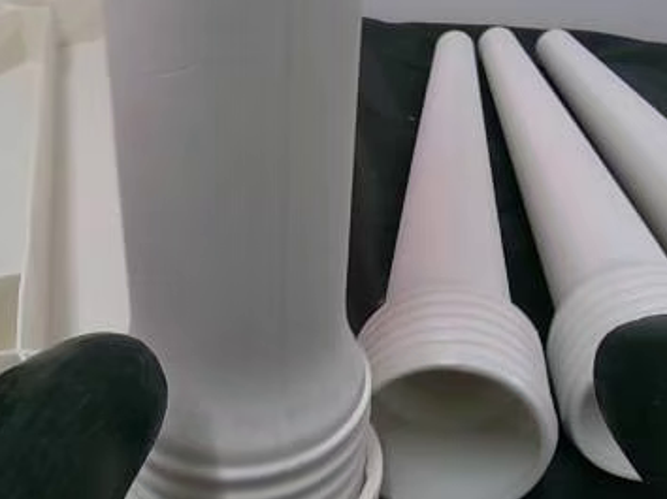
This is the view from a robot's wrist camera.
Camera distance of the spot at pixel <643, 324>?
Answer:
3.8 inches
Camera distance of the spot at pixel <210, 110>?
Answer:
3.6 inches
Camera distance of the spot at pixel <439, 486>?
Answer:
6.6 inches
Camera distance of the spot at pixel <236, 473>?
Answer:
4.5 inches
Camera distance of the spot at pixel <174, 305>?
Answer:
4.2 inches
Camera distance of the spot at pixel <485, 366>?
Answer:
6.0 inches
